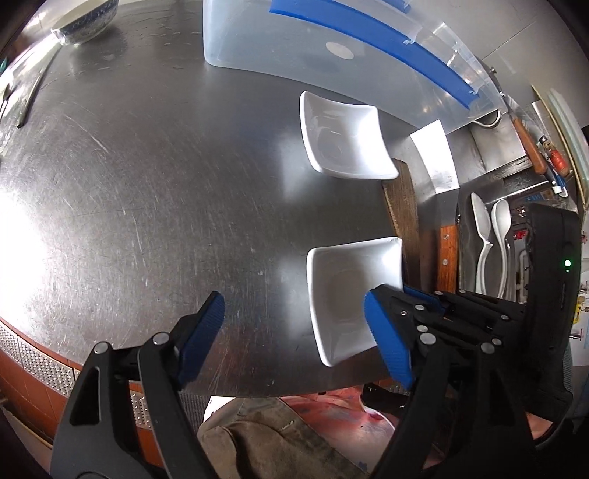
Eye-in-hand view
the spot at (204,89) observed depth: 0.186 metres.
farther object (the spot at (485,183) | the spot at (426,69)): The spot at (485,183).
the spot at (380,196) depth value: 0.228 metres.
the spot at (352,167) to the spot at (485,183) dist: 0.373 metres.
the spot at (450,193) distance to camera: 0.241 metres.
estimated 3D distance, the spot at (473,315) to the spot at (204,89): 0.320 metres.
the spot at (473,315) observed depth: 0.124 metres.
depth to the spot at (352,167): 0.203 metres.
